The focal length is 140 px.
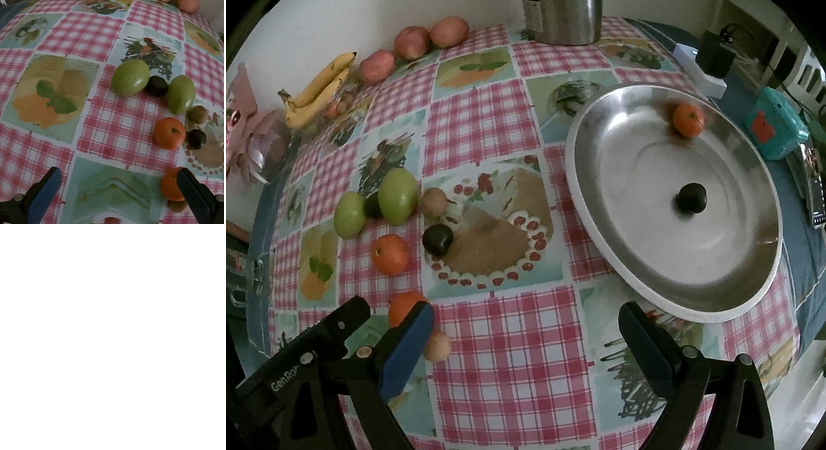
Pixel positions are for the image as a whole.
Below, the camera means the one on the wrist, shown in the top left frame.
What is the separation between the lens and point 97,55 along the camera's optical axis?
19.5 centimetres

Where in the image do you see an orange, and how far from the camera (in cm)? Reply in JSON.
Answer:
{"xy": [169, 133], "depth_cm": 13.7}

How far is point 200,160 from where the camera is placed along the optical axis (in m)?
0.157

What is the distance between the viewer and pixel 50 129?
0.152m

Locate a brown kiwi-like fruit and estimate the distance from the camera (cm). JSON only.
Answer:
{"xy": [199, 114], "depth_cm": 15.9}

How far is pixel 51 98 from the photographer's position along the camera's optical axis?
0.166 m

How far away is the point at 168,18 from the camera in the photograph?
257mm

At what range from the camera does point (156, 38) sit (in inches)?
8.83

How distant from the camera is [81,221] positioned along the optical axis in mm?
116

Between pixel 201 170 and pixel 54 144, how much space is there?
0.198m

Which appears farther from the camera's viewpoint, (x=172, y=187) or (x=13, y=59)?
(x=13, y=59)

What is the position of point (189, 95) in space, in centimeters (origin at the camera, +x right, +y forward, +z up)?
(9.4, 15.1, 2.2)

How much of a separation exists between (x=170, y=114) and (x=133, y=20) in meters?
0.206

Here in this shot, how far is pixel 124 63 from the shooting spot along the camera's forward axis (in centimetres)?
15.5

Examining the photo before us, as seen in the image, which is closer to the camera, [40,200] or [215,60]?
[40,200]

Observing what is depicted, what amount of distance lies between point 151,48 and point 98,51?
0.294 feet

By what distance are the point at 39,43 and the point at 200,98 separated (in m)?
0.285

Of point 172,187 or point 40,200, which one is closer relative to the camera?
point 40,200

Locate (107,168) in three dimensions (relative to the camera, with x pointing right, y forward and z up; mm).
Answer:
(-5, 144, -62)
